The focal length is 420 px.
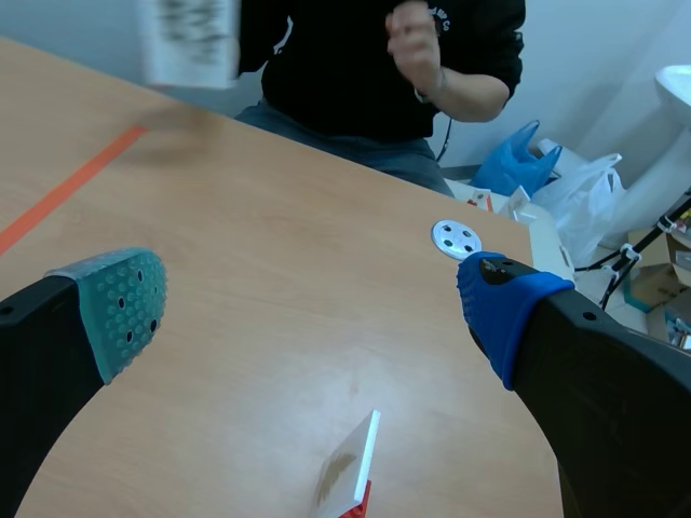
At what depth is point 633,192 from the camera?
1821 mm

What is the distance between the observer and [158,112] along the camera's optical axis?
60.4cm

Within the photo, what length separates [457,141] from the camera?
74.62 inches

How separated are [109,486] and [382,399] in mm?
231

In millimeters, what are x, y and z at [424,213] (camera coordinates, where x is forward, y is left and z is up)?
(608, -104, 62)

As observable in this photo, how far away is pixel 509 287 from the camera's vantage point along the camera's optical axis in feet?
0.33

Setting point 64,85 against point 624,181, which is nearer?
point 64,85

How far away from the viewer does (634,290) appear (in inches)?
67.63

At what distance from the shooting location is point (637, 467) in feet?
0.21

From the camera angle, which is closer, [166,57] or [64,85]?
[166,57]

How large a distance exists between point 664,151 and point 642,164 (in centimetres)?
22.5

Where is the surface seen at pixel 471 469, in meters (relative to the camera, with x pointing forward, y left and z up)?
(0.379, -0.108, -0.193)

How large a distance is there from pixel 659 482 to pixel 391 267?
1.505ft

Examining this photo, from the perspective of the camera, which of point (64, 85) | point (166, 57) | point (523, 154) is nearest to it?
point (166, 57)

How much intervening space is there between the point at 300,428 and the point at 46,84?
0.59m

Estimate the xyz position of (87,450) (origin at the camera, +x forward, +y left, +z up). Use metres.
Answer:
(0.315, 0.199, -0.147)

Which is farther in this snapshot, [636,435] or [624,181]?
[624,181]

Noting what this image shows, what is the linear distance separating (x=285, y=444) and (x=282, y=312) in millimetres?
132

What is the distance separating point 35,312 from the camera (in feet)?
0.26

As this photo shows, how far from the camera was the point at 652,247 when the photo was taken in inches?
67.64

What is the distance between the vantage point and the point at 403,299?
0.49m

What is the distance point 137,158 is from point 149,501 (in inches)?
15.71

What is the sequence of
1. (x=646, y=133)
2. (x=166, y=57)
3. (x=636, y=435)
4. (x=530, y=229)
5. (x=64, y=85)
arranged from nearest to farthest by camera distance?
1. (x=636, y=435)
2. (x=166, y=57)
3. (x=64, y=85)
4. (x=530, y=229)
5. (x=646, y=133)
